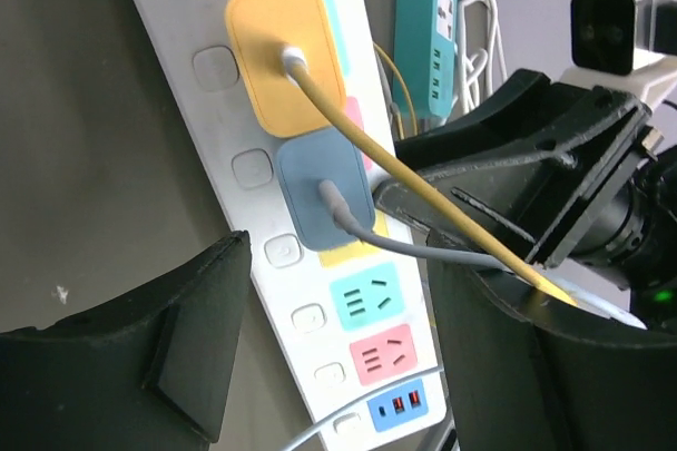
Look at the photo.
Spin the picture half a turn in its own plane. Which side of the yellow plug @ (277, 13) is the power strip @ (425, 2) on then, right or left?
left
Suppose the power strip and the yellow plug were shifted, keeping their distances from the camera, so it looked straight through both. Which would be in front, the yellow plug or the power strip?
the yellow plug
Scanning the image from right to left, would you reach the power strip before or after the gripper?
before
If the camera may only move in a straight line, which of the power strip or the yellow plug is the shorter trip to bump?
the yellow plug
